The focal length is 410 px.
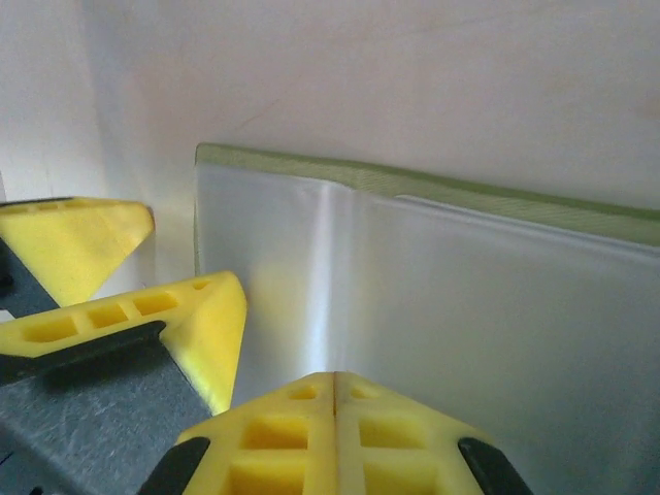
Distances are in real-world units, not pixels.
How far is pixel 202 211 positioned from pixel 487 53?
121 millimetres

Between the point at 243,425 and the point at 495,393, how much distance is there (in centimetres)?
5.7

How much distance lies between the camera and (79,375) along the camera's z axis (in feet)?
0.269

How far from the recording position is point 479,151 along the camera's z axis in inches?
3.29

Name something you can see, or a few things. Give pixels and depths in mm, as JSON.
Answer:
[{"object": "card holder", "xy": [433, 191], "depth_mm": 92}]

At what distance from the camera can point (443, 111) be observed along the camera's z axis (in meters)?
0.087

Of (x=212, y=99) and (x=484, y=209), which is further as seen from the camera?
(x=212, y=99)

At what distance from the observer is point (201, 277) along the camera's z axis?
12.1 cm

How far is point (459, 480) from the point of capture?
0.177 feet

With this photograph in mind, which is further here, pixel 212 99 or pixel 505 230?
pixel 212 99

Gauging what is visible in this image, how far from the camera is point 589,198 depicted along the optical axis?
0.235ft

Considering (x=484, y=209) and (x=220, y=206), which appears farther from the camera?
(x=220, y=206)

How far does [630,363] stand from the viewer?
71mm

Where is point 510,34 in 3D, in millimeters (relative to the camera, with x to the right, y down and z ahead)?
(34, -40, 75)

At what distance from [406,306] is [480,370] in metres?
0.023

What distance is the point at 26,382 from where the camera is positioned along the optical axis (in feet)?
0.249

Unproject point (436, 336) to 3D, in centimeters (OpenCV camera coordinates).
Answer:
(2.7, 2.2, 9.9)

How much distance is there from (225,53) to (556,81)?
10.4 centimetres
